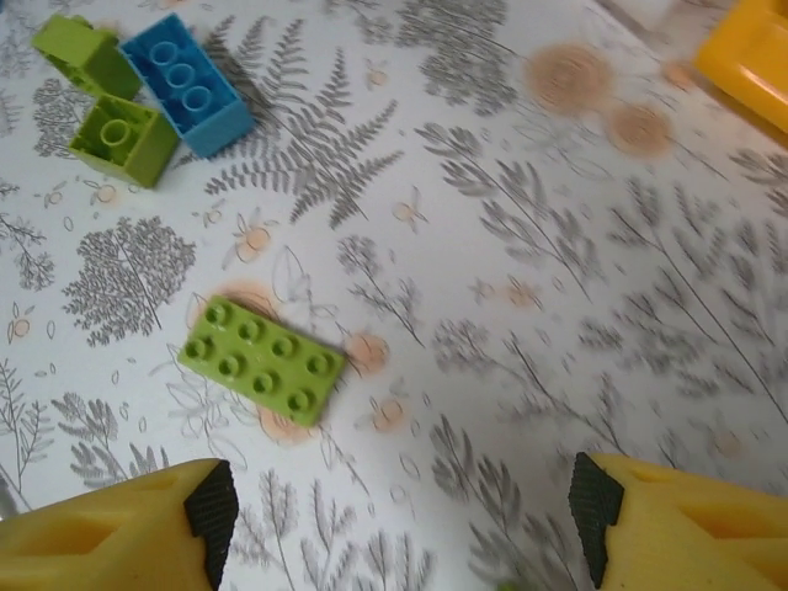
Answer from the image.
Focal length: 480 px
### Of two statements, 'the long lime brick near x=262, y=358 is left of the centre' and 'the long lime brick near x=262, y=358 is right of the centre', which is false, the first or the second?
The second

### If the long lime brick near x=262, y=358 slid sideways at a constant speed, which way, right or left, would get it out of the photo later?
Right

